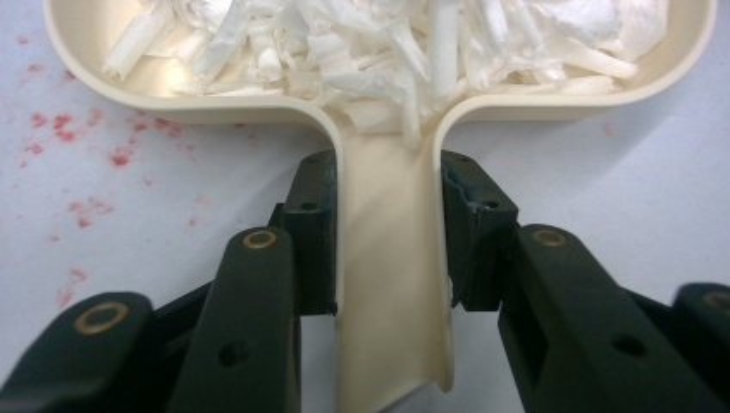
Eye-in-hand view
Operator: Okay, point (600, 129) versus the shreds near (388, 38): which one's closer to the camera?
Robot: shreds near (388, 38)
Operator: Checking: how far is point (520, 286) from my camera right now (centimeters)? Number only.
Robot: 6.5
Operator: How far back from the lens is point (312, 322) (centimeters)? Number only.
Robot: 10.7
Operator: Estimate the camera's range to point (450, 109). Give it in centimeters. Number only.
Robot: 9.8
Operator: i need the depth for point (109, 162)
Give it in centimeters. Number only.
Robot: 11.2
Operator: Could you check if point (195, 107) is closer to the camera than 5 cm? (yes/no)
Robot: No
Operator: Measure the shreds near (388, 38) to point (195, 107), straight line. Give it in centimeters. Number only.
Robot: 5.0
